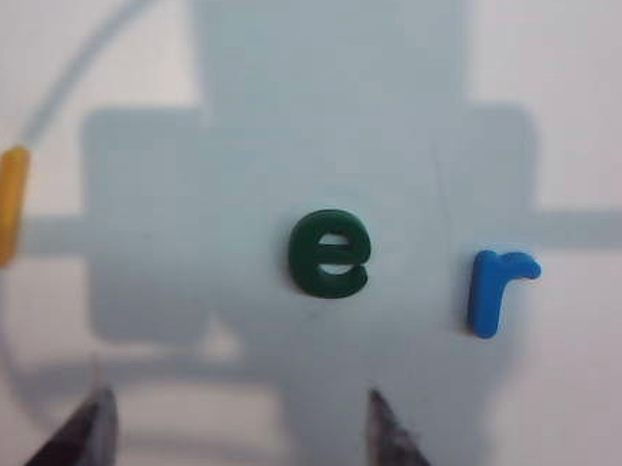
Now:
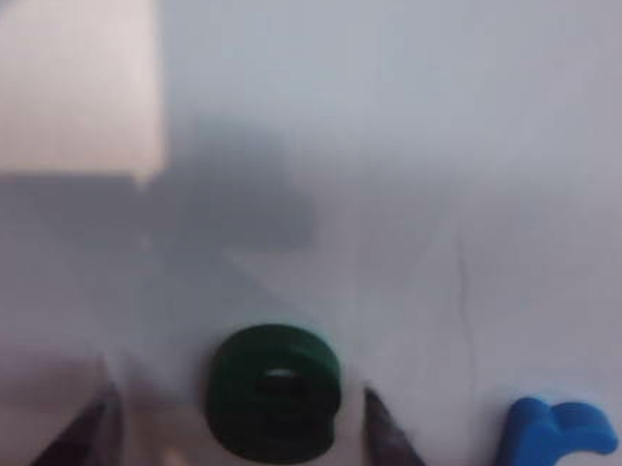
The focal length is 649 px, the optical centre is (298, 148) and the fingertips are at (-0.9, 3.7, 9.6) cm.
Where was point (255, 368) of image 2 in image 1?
[317, 233]
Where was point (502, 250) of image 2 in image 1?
[459, 150]
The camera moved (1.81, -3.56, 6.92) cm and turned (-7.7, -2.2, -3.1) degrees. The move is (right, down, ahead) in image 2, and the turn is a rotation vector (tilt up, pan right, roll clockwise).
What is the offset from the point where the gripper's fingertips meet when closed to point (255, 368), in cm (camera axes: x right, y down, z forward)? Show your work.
Match in image 1: (317, 233)
Lens distortion: small
With the camera's turn undone = (317, 233) rotated by (7.7, 2.2, 3.1) degrees = (339, 147)
Disparity in y = 147 - 368 = -221 px
Pixels from centre = 147 - 148 = -1 px
Depth = (focal length · move down - pixels from centre · move ahead) / disparity = (649 · (-3.56) - (-1) · 6.92) / (-221) = (-2310.44 - (-6.92)) / (-221) = -2303.52 / (-221) = 10.4 cm
Right of the camera = (x - centre x) · depth / focal length = (255 - 298) · 10.4 / 649 = -0.7 cm
Down from the camera = (y - centre y) · depth / focal length = (368 - 148) · 10.4 / 649 = 3.5 cm
From the fingertips = (right, down, depth) - fingertips = (-0.7, 3.5, 10.4) - (-0.9, 3.7, 9.6) = (0.2, -0.2, 0.8) cm
Between the fingers? maybe
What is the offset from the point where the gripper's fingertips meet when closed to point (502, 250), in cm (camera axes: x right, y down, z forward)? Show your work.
Match in image 1: (459, 150)
Lens distortion: small
With the camera's turn undone = (459, 150) rotated by (7.7, 2.2, 3.1) degrees = (489, 71)
Disparity in y = 71 - 250 = -179 px
Pixels from centre = 71 - 148 = -77 px
Depth = (focal length · move down - pixels from centre · move ahead) / disparity = (649 · (-3.56) - (-77) · 6.92) / (-179) = (-2310.44 - (-532.84)) / (-179) = -1777.6 / (-179) = 9.9 cm
Right of the camera = (x - centre x) · depth / focal length = (502 - 298) · 9.9 / 649 = 3.1 cm
Down from the camera = (y - centre y) · depth / focal length = (250 - 148) · 9.9 / 649 = 1.6 cm
From the fingertips = (right, down, depth) - fingertips = (3.1, 1.6, 9.9) - (-0.9, 3.7, 9.6) = (4.0, -2.1, 0.3) cm
Between the fingers? no
